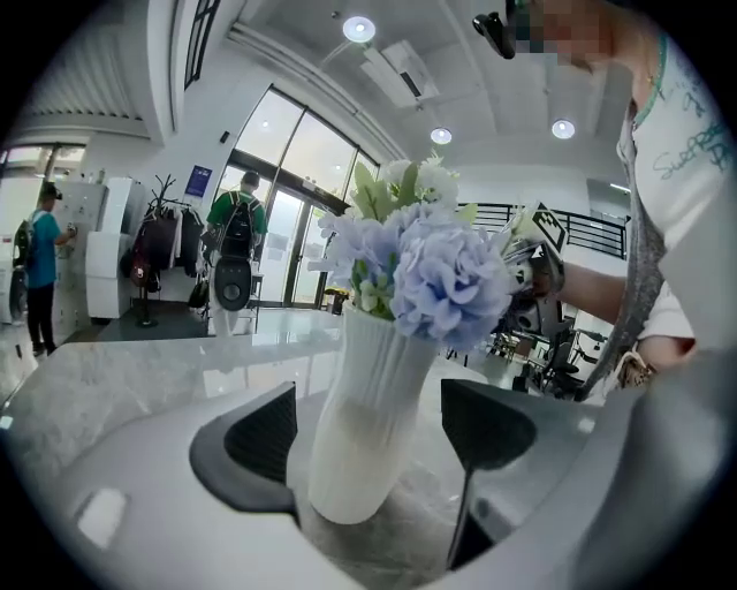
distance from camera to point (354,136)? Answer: Looks like 337.1 cm.
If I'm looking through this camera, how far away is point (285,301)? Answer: About 343.2 cm from the camera.
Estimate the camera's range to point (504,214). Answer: 324.0 cm from the camera.
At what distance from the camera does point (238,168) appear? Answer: Its depth is about 214.5 cm.
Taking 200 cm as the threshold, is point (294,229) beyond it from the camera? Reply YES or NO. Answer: YES
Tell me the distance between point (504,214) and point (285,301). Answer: 532.7 cm
